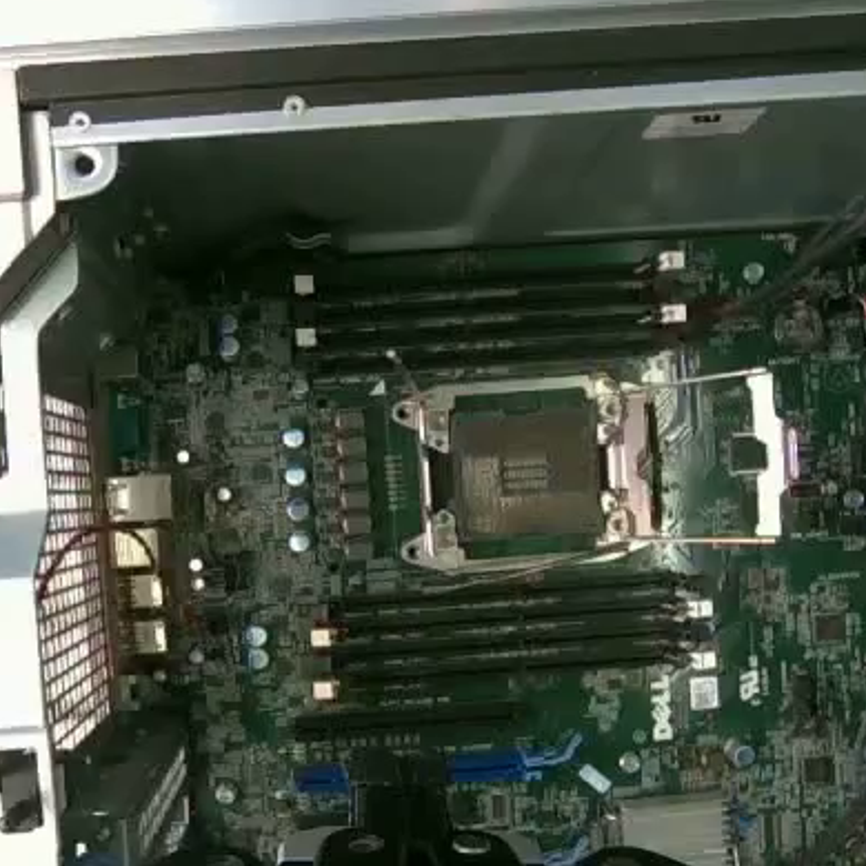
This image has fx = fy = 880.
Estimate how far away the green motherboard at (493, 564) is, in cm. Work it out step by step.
True size ≈ 23.4 cm
Endpoints: (478, 252), (506, 826)
Apparent size = √((506 − 478)² + (826 − 252)²) = 575 px
Depth = focal length × true size / apparent size = 880 × 23.4 / 575 = 35.8 cm
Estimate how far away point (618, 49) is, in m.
0.20
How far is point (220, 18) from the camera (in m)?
0.20
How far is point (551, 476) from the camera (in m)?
0.35
